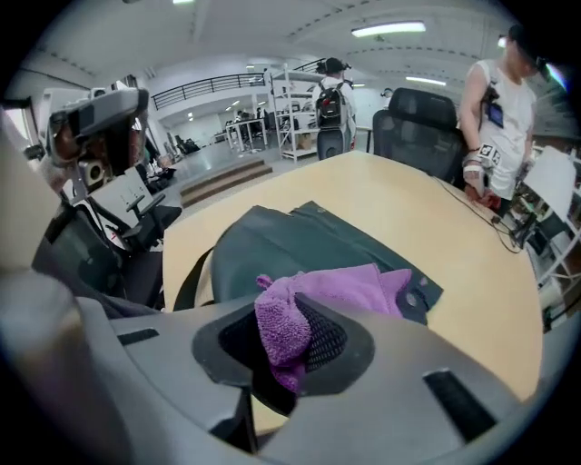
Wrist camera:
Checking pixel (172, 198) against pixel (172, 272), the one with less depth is pixel (172, 272).
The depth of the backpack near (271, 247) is 20.6 centimeters.
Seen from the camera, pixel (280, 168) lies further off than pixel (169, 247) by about 245.6 centimeters.
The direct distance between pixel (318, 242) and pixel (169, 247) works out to 36.8 centimeters.
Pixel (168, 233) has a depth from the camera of 33.0 centimeters.
